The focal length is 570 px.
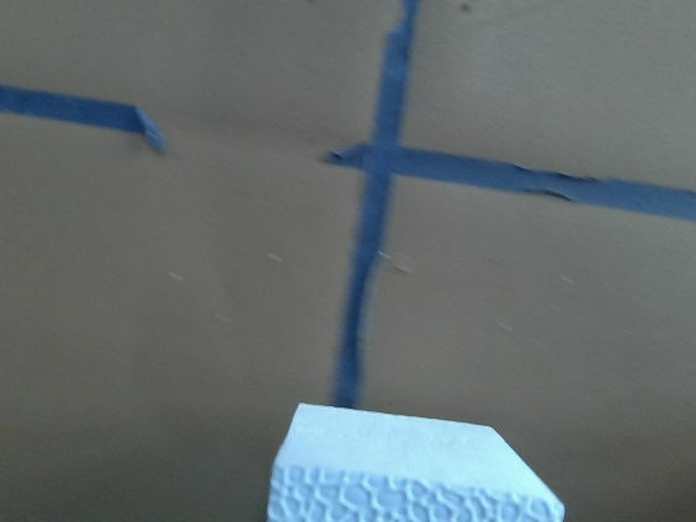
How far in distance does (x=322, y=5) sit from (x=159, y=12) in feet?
0.20

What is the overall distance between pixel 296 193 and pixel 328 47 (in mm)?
53

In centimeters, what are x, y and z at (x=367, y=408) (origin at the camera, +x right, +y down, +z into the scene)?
(0.7, 4.9, 19.1)

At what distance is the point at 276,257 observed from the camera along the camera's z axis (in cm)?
19.6

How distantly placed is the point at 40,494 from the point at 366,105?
17.6 cm

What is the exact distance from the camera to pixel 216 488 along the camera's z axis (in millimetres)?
192

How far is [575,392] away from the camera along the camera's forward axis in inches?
7.42

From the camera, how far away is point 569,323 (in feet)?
0.62

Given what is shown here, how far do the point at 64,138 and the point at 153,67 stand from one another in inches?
1.62

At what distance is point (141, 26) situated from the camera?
205 millimetres

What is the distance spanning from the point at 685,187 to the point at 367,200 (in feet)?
0.35

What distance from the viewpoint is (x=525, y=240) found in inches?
7.57

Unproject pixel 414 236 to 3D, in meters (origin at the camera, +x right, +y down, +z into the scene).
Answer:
(0.023, -0.008, 0.194)

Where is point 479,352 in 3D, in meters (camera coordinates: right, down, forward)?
(0.044, 0.031, 0.191)

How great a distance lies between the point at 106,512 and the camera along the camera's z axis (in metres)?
0.19

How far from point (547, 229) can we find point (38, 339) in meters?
0.18

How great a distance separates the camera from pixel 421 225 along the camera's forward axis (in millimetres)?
194

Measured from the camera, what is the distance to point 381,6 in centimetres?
20.0
